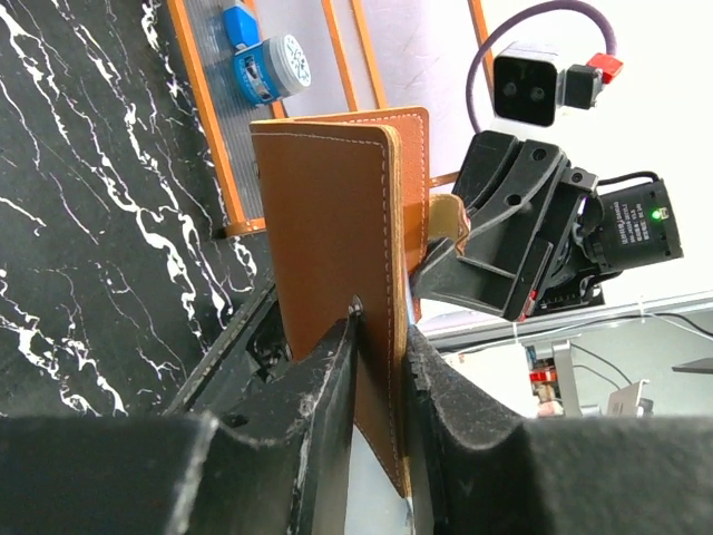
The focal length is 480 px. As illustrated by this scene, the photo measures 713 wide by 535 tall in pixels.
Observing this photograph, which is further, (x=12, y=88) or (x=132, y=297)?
(x=132, y=297)

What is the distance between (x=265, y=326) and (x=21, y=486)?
19.72 inches

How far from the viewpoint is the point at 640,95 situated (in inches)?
25.17

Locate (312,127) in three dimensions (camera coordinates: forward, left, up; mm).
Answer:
(130, 12, 37)

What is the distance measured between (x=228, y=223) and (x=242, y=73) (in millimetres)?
174

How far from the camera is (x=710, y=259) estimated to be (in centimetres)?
69.1

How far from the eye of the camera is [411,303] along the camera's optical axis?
0.224 metres

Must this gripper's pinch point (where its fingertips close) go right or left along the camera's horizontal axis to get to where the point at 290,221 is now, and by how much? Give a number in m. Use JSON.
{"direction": "left", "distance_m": 0.027}

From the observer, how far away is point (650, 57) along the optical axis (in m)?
0.623

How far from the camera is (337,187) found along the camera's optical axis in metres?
0.125

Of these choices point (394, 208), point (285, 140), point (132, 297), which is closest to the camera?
point (394, 208)

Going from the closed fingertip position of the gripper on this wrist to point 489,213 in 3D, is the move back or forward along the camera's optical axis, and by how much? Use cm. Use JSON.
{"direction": "forward", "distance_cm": 10.1}

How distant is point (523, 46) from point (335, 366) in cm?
25.2

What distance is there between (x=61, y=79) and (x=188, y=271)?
0.559 feet

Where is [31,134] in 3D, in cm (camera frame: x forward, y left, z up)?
(31.9, 20.8, 8.6)

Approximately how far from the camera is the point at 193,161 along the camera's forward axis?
477 mm

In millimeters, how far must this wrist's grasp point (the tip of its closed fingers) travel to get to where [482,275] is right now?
135

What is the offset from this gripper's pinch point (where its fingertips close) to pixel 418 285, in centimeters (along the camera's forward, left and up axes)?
(7.2, -2.3, 1.1)

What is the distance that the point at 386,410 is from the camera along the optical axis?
129 mm

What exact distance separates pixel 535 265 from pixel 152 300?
287mm

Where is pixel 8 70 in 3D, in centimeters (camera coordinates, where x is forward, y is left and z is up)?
(31.4, 21.9, 12.4)

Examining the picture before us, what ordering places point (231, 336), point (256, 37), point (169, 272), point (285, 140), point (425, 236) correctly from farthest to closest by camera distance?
1. point (256, 37)
2. point (231, 336)
3. point (169, 272)
4. point (425, 236)
5. point (285, 140)

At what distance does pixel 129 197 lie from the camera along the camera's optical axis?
0.388 meters

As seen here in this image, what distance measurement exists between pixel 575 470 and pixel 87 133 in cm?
40.7

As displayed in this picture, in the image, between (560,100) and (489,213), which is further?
(560,100)

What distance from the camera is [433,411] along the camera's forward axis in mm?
77

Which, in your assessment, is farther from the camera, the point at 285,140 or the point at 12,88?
the point at 12,88
